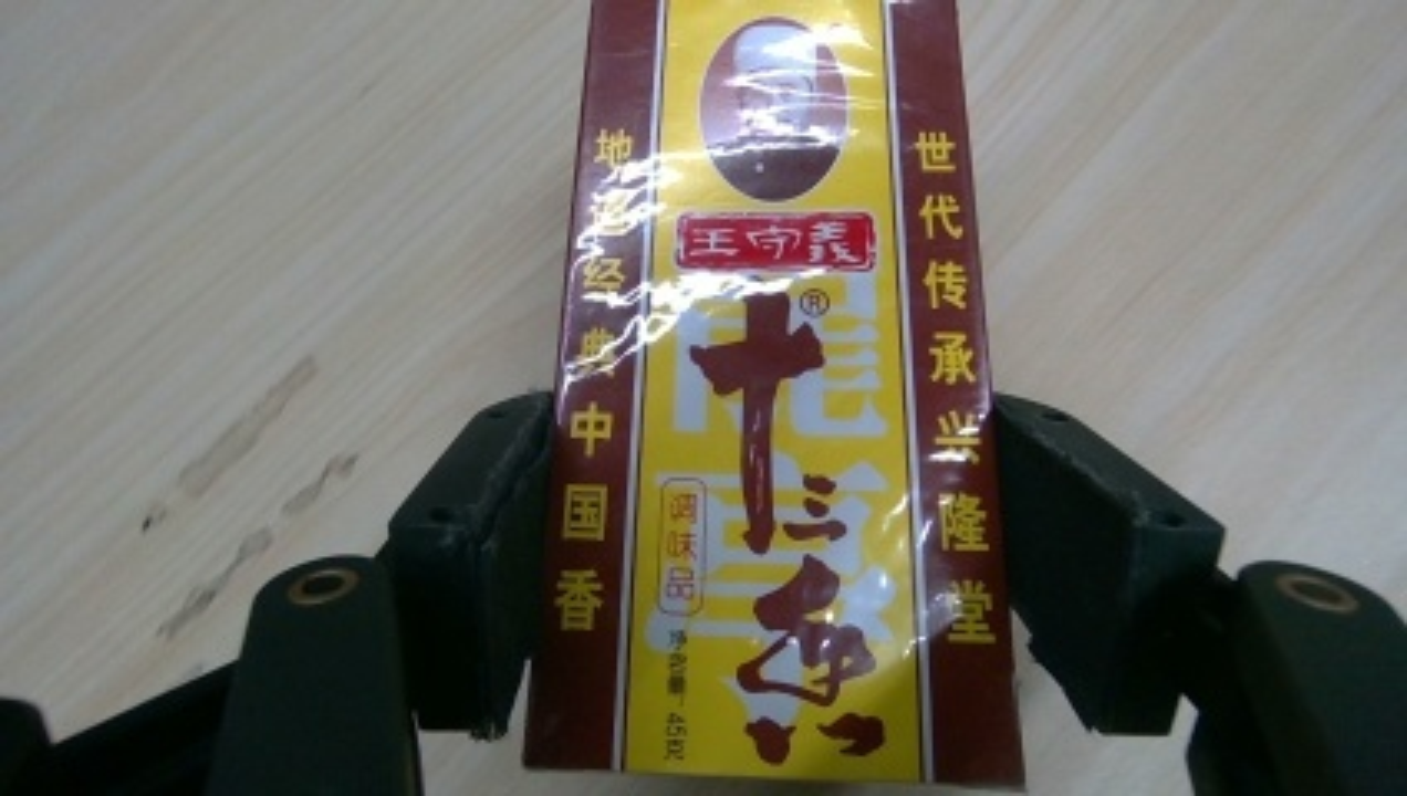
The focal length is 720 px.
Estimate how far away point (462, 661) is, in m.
0.068
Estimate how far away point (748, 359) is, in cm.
8.5
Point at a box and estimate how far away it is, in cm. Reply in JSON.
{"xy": [778, 621], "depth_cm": 7.7}
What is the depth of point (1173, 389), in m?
0.133
